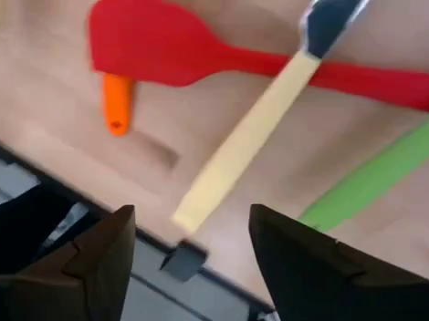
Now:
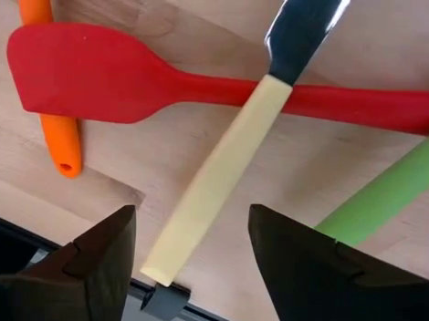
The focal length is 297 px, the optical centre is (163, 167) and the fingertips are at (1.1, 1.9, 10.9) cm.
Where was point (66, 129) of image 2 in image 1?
[122, 91]
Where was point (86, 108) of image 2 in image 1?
[144, 70]
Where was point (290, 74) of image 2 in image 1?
[318, 51]
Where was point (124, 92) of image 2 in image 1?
[179, 58]
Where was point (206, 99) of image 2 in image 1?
[246, 69]
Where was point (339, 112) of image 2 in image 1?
[357, 86]
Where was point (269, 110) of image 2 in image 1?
[296, 84]
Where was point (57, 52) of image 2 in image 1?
[130, 20]
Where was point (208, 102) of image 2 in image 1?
[248, 72]
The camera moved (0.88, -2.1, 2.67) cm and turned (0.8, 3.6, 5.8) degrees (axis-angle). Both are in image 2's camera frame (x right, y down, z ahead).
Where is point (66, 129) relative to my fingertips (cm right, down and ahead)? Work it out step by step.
Same point in image 1: (122, 91)
Lens distortion: small
With the camera's turn undone = (122, 91) rotated by (-0.8, -3.6, -5.8) degrees = (96, 100)
Shift in x = 96 - 66 = 30 px
Pixels from centre = 96 - 163 = -67 px
Depth = (focal length * move right - pixels from centre * move ahead) / shift = (297 * 0.88 - (-67) * 2.67) / 30 = (261.36 - (-178.89)) / 30 = 440.25 / 30 = 14.7 cm
Right of the camera = (x - centre x) * depth / focal length = (66 - 163) * 14.7 / 297 = -4.8 cm
Down from the camera = (y - centre y) * depth / focal length = (129 - 167) * 14.7 / 297 = -1.9 cm
Offset = (right, down, depth) - fingertips = (-4.8, -1.9, 14.7) - (1.1, 1.9, 10.9) = (-5.9, -3.8, 3.8) cm
Between the fingers? no
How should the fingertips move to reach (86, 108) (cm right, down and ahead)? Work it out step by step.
Same point in image 1: (144, 70)
Lens distortion: small
With the camera's turn undone = (144, 70) rotated by (-0.8, -3.6, -5.8) degrees = (116, 77)
Shift in y = 77 - 108 = -31 px
Pixels from centre = 77 - 167 = -90 px
Depth = (focal length * move down - pixels from centre * move ahead) / shift = (297 * (-2.1) - (-90) * 2.67) / (-31) = (-623.7 - (-240.3)) / (-31) = -383.4 / (-31) = 12.4 cm
Right of the camera = (x - centre x) * depth / focal length = (86 - 163) * 12.4 / 297 = -3.2 cm
Down from the camera = (y - centre y) * depth / focal length = (108 - 167) * 12.4 / 297 = -2.5 cm
Offset = (right, down, depth) - fingertips = (-3.2, -2.5, 12.4) - (1.1, 1.9, 10.9) = (-4.3, -4.4, 1.5) cm
Between the fingers? no
